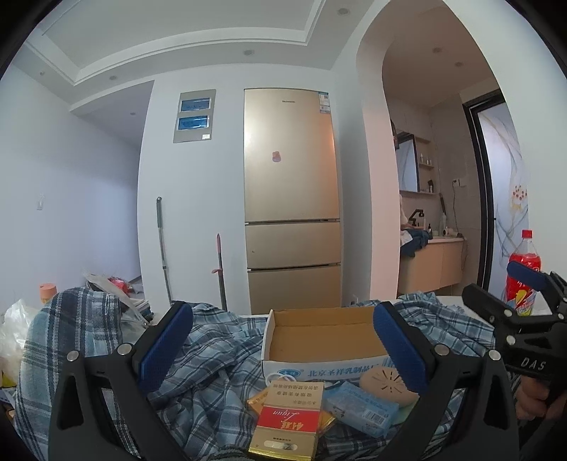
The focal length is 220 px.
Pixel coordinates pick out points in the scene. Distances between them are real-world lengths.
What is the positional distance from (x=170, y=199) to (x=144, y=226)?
1.039 ft

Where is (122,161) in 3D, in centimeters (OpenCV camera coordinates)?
(-259.2, -125.3, 262.7)

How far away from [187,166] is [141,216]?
0.552 m

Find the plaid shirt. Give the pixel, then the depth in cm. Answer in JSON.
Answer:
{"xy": [213, 358], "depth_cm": 28.1}

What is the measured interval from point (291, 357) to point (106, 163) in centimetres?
349.1

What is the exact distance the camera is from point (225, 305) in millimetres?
1317

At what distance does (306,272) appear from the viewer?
1.171 meters

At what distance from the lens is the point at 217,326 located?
0.401 metres

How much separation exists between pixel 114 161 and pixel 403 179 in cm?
388.0

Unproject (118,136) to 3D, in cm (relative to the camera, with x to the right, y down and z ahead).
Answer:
(-260.0, -162.2, 241.2)

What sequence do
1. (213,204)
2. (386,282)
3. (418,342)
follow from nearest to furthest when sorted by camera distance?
(418,342), (386,282), (213,204)

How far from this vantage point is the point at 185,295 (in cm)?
159.0

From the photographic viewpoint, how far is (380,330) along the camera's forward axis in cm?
9.4

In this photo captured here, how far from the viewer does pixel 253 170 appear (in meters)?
1.102

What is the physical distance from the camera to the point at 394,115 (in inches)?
67.18

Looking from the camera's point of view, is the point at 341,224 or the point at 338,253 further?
the point at 341,224

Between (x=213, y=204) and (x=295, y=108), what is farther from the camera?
(x=213, y=204)

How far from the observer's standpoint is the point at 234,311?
164.8cm
